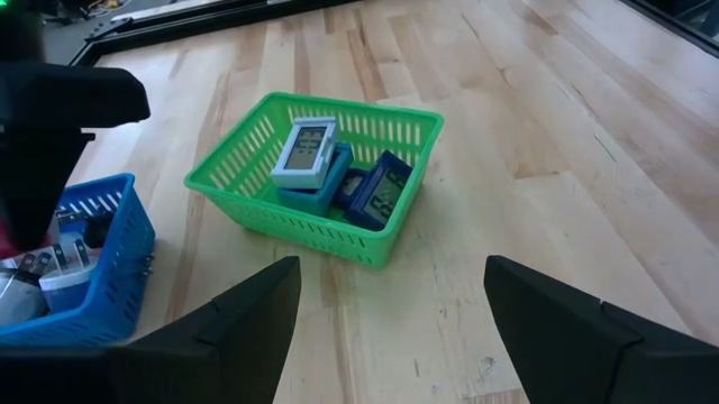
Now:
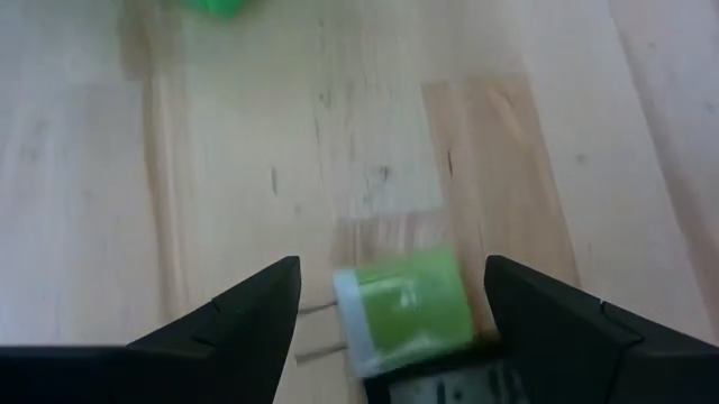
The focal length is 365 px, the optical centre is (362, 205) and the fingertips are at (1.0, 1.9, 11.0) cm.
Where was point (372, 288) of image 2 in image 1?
out of view
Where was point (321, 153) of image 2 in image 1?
[445, 349]
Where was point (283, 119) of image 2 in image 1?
[418, 327]
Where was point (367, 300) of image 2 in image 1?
out of view
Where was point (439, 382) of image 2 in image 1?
out of view
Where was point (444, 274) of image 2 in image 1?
out of view
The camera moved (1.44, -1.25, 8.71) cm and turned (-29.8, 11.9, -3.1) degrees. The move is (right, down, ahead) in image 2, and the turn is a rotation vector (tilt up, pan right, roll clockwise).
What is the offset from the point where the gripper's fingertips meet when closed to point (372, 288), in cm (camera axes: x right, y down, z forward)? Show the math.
Same point in image 1: out of view, so can't triangulate
Estimated depth ~ 9.5 cm
Right of the camera = (x - centre x) * depth / focal length = (372 - 362) * 9.5 / 365 = 0.3 cm
Down from the camera = (y - centre y) * depth / focal length = (288 - 205) * 9.5 / 365 = 2.2 cm
From the fingertips = (right, down, depth) - fingertips = (0.3, 2.2, 9.5) - (1.0, 1.9, 11.0) = (-0.7, 0.3, -1.5) cm
Between the fingers? yes
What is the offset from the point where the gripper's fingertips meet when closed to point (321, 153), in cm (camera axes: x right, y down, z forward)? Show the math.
Same point in image 1: (445, 349)
Lens distortion: small
Corrected for the turn = (445, 349) rotated by (29.8, -11.9, 3.1) degrees = (361, 152)
Disparity in x = 361 - 321 = 40 px
Pixels from centre = 361 - 362 = -1 px
Depth = (focal length * move right - pixels from centre * move ahead) / disparity = (365 * 1.44 - (-1) * 8.71) / 40 = (525.6 - (-8.71)) / 40 = 534.31 / 40 = 13.4 cm
Right of the camera = (x - centre x) * depth / focal length = (321 - 362) * 13.4 / 365 = -1.5 cm
Down from the camera = (y - centre y) * depth / focal length = (153 - 205) * 13.4 / 365 = -1.9 cm
From the fingertips = (right, down, depth) - fingertips = (-1.5, -1.9, 13.4) - (1.0, 1.9, 11.0) = (-2.5, -3.8, 2.4) cm
Between the fingers? no
